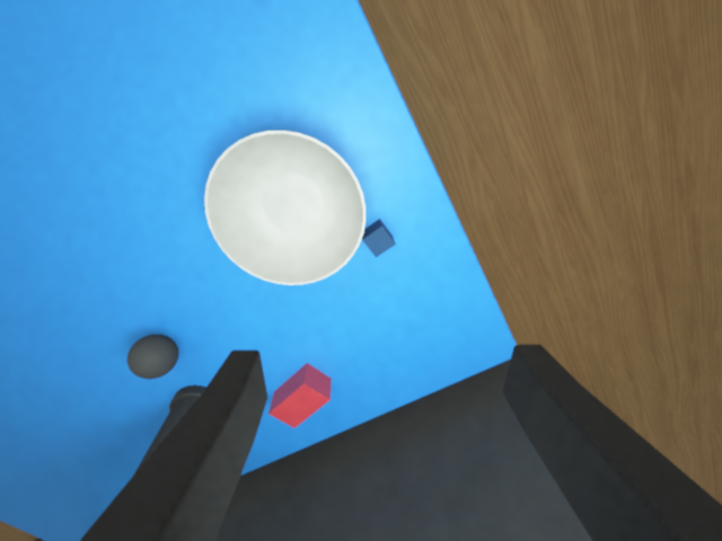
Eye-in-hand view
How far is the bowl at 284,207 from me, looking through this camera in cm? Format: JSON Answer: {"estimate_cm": 42.3}
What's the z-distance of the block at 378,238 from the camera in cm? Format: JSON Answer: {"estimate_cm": 41.9}
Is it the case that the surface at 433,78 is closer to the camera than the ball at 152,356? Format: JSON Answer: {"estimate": false}
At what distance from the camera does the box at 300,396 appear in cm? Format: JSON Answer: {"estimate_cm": 52.1}
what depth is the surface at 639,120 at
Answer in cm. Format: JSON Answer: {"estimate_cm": 118.7}
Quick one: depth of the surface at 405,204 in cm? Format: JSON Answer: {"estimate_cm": 43.2}
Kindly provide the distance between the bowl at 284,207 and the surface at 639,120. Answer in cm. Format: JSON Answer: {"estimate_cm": 144.8}
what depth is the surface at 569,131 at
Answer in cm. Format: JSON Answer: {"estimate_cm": 119.5}
